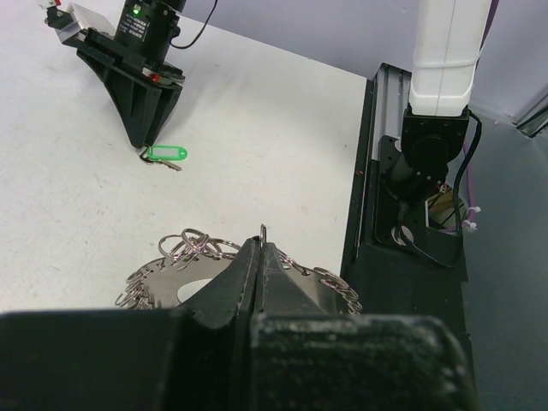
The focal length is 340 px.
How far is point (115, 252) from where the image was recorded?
34.1 cm

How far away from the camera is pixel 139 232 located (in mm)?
358

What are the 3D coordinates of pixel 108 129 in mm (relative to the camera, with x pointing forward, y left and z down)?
(426, 209, -101)

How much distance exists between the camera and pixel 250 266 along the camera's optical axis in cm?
11.0

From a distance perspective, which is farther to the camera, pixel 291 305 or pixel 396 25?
pixel 396 25

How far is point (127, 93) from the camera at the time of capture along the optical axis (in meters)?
0.380

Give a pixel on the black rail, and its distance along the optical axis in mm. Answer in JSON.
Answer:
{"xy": [377, 171], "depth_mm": 479}

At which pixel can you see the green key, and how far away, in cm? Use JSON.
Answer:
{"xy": [166, 154], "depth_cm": 42.0}

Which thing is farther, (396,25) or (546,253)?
(396,25)

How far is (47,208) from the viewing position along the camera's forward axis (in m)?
0.351

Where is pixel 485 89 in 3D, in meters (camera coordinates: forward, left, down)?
(0.624, -0.399, -0.225)

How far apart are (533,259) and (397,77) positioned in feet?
1.272

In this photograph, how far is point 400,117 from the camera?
1.862 ft

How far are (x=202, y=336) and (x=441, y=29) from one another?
337mm

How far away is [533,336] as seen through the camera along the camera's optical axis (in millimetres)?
388

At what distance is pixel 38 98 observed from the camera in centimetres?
43.1

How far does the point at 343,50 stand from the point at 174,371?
0.695m

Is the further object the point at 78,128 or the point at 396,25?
the point at 396,25

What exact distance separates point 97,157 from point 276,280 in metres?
0.376
